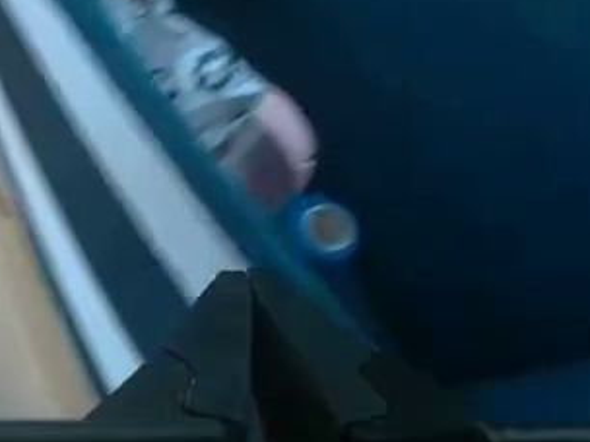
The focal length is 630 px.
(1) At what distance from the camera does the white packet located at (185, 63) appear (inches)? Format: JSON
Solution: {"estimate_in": 12.0}
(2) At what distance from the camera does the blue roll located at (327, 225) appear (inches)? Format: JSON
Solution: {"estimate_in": 15.1}
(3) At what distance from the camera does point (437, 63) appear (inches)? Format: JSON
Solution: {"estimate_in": 14.5}
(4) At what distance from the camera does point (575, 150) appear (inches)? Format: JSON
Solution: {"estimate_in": 12.9}
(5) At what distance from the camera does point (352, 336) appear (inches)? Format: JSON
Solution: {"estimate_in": 3.2}
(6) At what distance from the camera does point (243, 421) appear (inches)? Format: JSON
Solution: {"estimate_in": 2.5}
